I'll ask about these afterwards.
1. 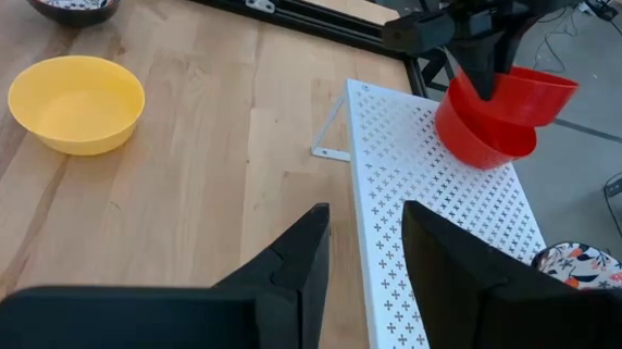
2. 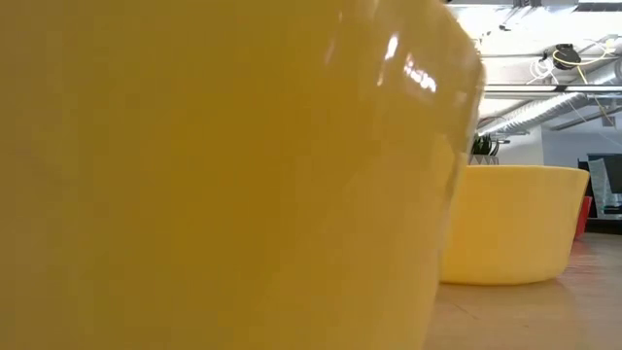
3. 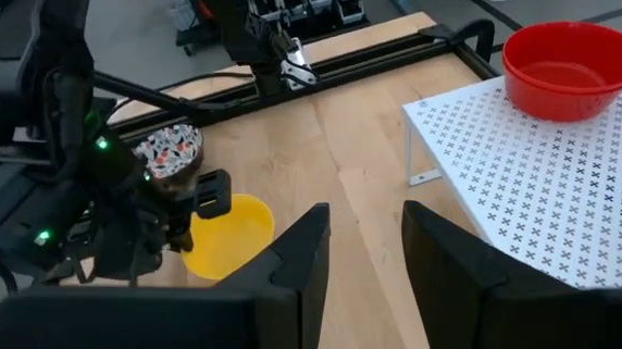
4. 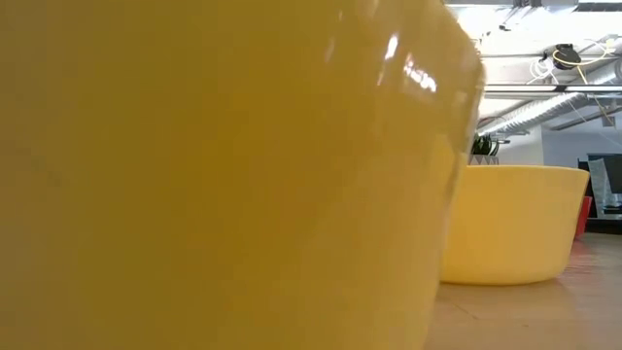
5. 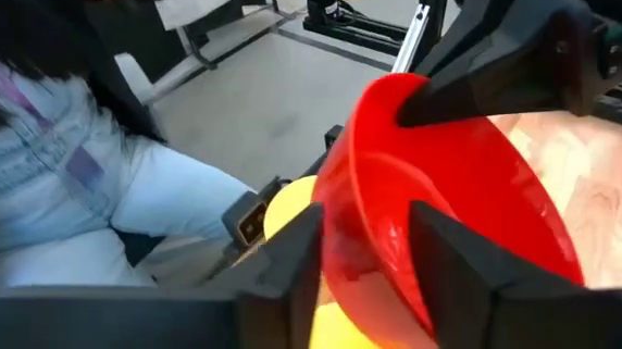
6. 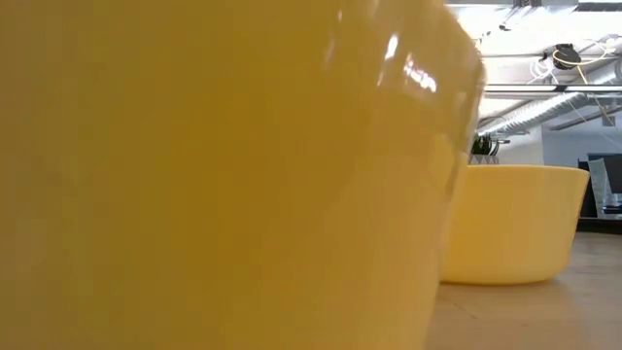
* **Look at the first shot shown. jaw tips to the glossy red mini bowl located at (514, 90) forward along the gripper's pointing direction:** 0.230 metres.
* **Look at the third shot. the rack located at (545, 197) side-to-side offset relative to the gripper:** Right by 0.175 metres.
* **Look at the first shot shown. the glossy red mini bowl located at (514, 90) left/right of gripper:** Right.
